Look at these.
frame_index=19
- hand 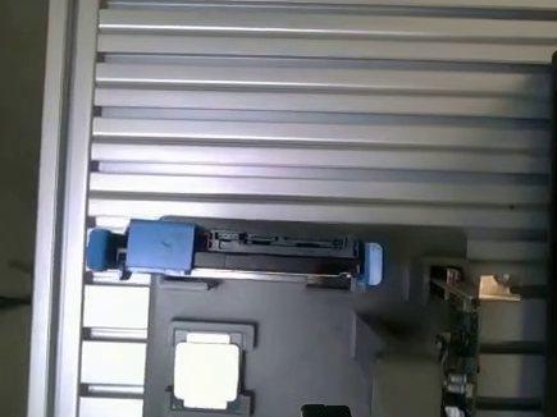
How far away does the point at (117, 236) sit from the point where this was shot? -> Roughly 195 millimeters.
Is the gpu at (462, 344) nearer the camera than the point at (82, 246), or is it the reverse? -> It's the gpu at (462, 344).
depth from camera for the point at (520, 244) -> Estimated at 344 millimeters.
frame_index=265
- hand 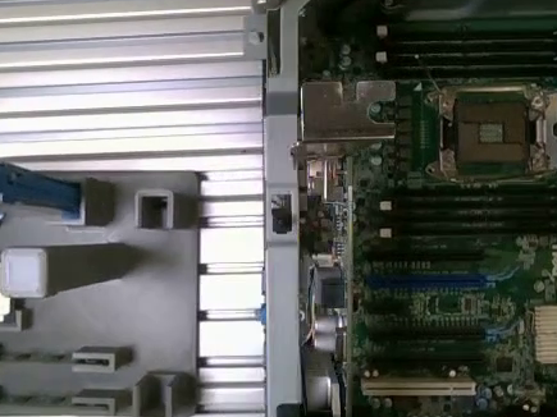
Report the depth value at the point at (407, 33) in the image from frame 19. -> 357 millimeters.
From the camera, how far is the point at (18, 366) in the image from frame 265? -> It's roughly 395 millimeters from the lens.
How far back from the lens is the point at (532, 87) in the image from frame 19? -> Depth: 351 millimeters.
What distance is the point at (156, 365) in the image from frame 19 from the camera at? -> 336 millimeters from the camera.
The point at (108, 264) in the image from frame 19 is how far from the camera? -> I'd estimate 190 millimeters.
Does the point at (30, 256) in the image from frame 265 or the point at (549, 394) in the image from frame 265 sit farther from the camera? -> The point at (549, 394) in the image from frame 265 is further.
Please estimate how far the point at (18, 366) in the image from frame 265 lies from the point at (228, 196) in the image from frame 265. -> Roughly 215 millimeters in a straight line.
